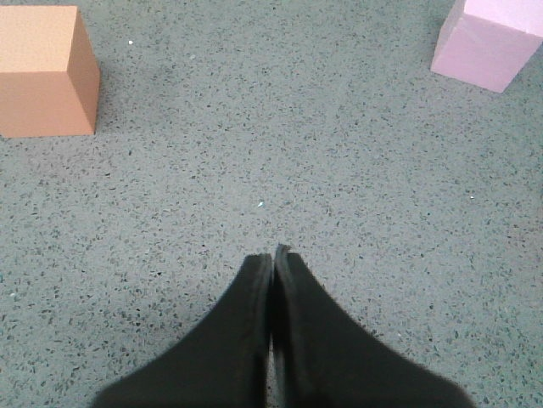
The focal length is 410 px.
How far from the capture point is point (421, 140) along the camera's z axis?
0.321 m

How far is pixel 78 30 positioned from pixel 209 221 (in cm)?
15.0

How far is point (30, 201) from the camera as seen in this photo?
26.6 cm

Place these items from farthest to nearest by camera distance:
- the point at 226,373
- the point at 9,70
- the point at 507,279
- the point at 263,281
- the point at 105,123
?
the point at 105,123 → the point at 507,279 → the point at 9,70 → the point at 263,281 → the point at 226,373

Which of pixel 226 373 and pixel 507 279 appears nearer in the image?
pixel 226 373

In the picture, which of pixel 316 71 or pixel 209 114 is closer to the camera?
pixel 209 114

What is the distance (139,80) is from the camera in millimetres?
326

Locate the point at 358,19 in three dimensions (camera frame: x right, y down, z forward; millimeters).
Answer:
(80, -153, 389)

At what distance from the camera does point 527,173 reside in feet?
1.029

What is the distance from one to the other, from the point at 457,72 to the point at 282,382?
33.4 centimetres

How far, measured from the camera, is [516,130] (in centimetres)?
33.5

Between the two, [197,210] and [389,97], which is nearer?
[197,210]

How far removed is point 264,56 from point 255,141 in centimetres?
8.9

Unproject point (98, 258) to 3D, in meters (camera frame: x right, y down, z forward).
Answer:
(-0.104, 0.044, 0.251)

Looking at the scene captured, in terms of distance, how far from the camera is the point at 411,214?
0.286 metres

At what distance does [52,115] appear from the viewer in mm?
273

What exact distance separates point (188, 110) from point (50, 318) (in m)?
0.166

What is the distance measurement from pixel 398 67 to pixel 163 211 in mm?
233

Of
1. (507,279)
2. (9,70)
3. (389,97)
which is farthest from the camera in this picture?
(389,97)

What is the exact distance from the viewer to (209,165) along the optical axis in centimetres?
29.2

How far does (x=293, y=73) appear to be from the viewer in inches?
13.58

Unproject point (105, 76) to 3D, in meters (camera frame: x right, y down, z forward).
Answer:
(-0.129, -0.084, 0.325)
